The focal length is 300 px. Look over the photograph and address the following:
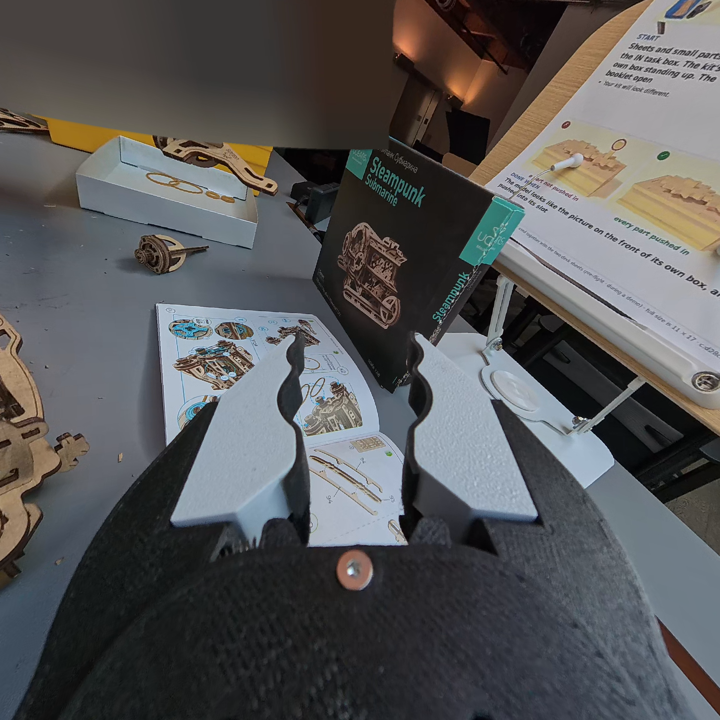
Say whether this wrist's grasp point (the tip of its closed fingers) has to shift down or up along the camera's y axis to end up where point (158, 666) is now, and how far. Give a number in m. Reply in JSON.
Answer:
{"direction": "down", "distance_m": 0.054}

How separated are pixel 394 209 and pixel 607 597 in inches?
10.27

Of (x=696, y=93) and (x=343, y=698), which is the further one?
(x=696, y=93)

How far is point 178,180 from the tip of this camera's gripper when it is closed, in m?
0.479

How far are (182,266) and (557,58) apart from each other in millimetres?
5645

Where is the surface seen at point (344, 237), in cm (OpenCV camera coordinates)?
(-1.7, -12.9, 31.8)

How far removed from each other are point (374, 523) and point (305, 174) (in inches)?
145.45

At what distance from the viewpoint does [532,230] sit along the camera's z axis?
262mm

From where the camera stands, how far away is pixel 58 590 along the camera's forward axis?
0.115 meters

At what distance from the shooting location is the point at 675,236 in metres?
0.206

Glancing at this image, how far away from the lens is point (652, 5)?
24.2cm

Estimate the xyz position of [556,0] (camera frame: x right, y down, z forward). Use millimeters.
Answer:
(2375, -4335, 3647)

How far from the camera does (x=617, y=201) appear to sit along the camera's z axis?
23.2 cm

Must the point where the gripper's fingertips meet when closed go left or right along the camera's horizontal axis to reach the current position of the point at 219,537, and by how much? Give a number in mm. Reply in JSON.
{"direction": "left", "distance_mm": 26}

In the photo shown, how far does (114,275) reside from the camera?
25.3 centimetres

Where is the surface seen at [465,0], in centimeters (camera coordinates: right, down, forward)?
(157.1, -537.5, 451.3)

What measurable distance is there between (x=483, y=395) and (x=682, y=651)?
27.1 cm

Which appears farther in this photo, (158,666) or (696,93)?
(696,93)

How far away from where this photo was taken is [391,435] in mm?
241

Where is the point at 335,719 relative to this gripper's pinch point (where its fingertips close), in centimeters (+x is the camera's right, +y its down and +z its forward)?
(-0.1, 5.7, -11.6)

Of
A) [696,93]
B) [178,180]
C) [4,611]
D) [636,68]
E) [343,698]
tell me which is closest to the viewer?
[343,698]

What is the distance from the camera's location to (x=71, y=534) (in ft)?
0.418

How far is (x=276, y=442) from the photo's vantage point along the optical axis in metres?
0.078

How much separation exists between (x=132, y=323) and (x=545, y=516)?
269 millimetres

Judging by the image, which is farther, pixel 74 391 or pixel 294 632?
pixel 74 391

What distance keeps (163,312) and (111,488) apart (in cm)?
13.9

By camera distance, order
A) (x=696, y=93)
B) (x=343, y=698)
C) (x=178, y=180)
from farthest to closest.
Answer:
1. (x=178, y=180)
2. (x=696, y=93)
3. (x=343, y=698)
